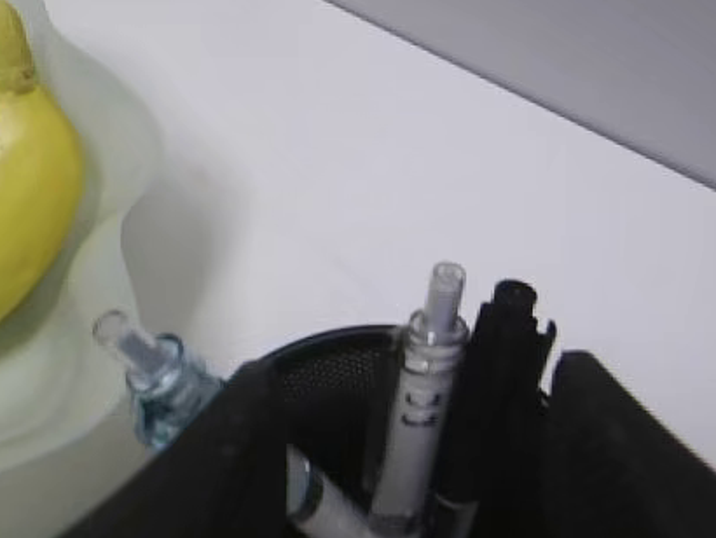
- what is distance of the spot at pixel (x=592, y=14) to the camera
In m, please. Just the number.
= 0.249
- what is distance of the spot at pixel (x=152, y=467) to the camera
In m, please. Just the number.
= 0.091
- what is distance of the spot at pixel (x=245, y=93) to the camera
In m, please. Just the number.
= 0.305
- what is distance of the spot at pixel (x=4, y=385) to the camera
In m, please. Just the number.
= 0.265
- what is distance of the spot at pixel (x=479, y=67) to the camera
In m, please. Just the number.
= 0.299
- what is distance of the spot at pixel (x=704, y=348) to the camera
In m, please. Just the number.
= 0.256
